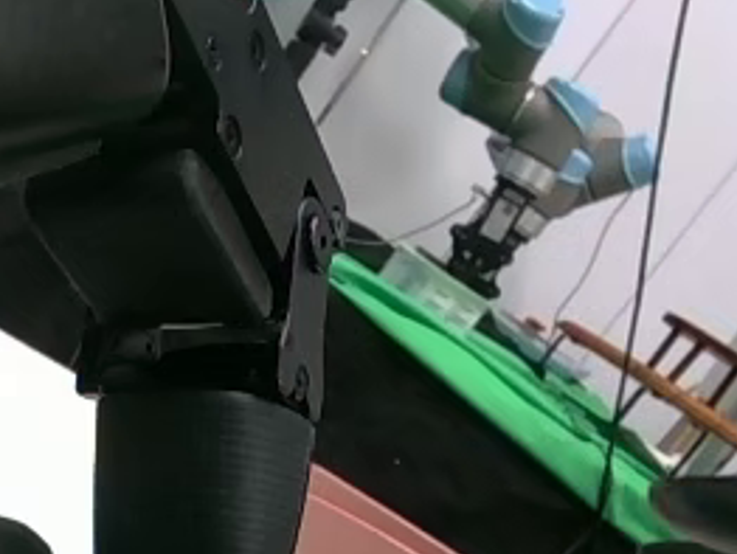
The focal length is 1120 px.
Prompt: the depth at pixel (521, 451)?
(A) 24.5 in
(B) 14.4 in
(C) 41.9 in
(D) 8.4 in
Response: (C) 41.9 in

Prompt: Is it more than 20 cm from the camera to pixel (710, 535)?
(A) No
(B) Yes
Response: (B) Yes

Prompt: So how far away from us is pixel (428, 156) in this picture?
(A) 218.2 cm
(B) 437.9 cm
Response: (A) 218.2 cm

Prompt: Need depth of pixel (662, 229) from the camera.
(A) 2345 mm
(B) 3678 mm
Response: (A) 2345 mm

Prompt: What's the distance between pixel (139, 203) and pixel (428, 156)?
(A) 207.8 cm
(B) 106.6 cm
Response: (A) 207.8 cm

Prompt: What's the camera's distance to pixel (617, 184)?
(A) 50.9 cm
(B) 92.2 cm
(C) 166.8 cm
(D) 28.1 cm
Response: (C) 166.8 cm

